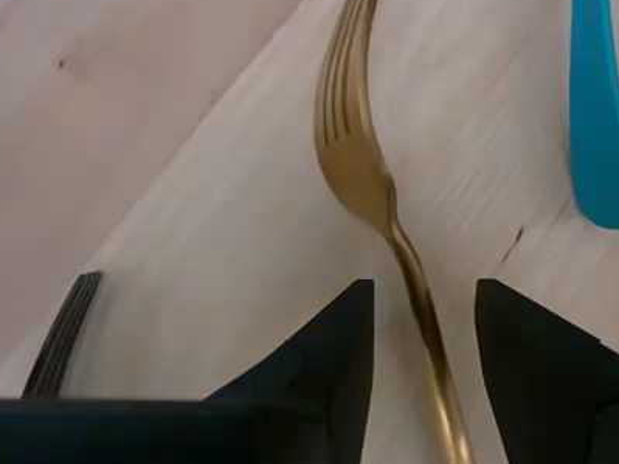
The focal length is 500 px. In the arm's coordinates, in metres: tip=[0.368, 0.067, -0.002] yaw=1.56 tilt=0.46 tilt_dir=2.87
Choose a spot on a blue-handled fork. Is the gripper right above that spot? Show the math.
Blue-handled fork: at (598, 83)
Spot straight below the gripper: (418, 297)
Error right in the image ≈ 0.038 m
Error up in the image ≈ 0.047 m
Image right, in the arm's axes = (cos(yaw), sin(yaw)) = (cos(1.56), sin(1.56)) = (0.011, 1.000)
Image up, in the arm's axes = (-sin(yaw), cos(yaw)) = (-1.000, 0.011)
Move = error right × image right + error up × image up = 0.038 × (0.011, 1.000) + 0.047 × (-1.000, 0.011) = (-0.047, 0.039) m
Target = tip + move = (0.368, 0.067) + (-0.047, 0.039) = (0.321, 0.106) m
Length of the move = √((-0.047)² + 0.039²) = 0.061 m
Lined up (within 0.02 m)? 0.061 ≥ 0.02, so no
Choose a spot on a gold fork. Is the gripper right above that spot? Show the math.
Gold fork: at (376, 177)
Spot straight below the gripper: (418, 297)
Error right in the image ≈ -0.010 m
Error up in the image ≈ 0.027 m
Image right, in the arm's axes = (cos(yaw), sin(yaw)) = (cos(1.56), sin(1.56)) = (0.011, 1.000)
Image up, in the arm's axes = (-sin(yaw), cos(yaw)) = (-1.000, 0.011)
Move = error right × image right + error up × image up = -0.010 × (0.011, 1.000) + 0.027 × (-1.000, 0.011) = (-0.027, -0.010) m
Target = tip + move = (0.368, 0.067) + (-0.027, -0.010) = (0.341, 0.057) m
Length of the move = √((-0.027)² + (-0.010)²) = 0.029 m
Lined up (within 0.02 m)? 0.029 ≥ 0.02, so no
